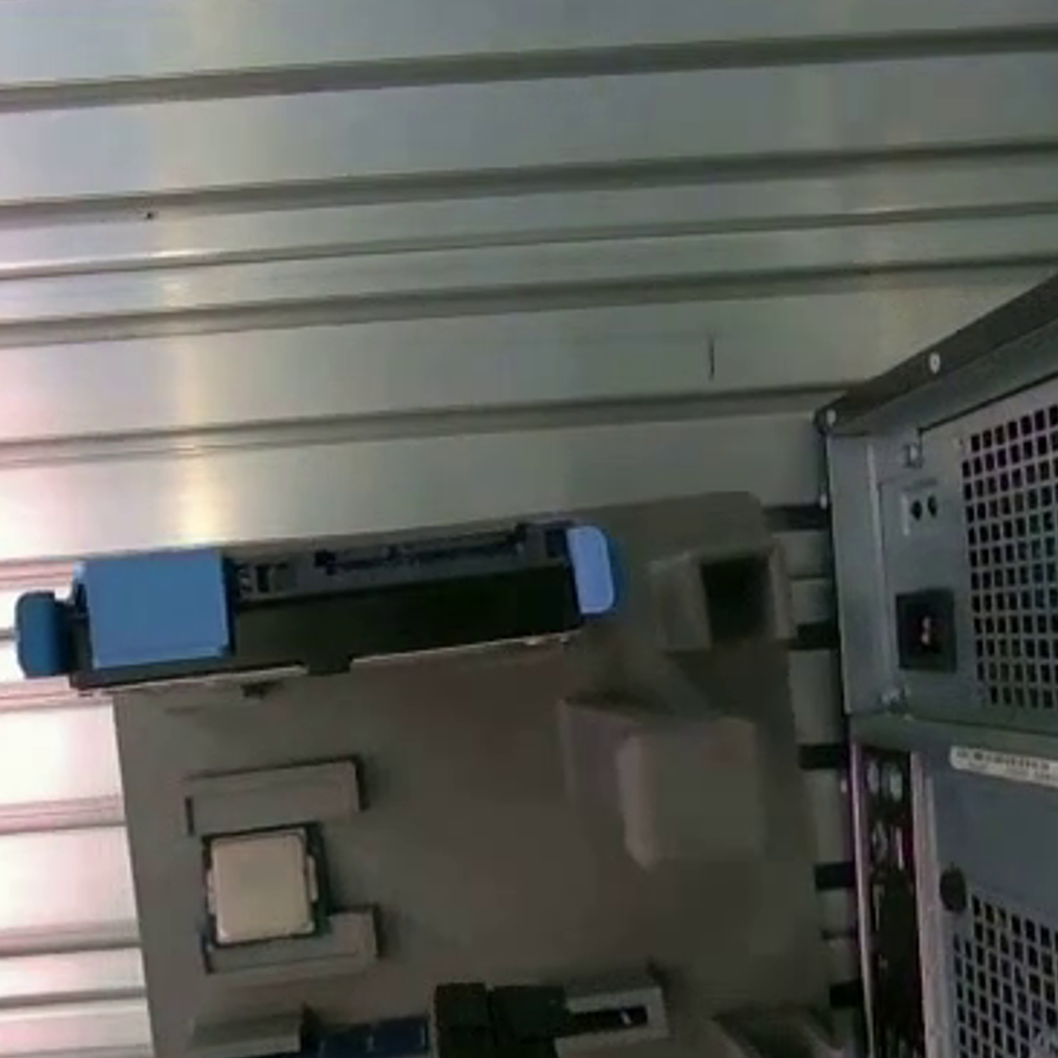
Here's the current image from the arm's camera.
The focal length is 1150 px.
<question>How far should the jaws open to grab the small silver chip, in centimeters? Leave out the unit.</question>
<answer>3.2</answer>
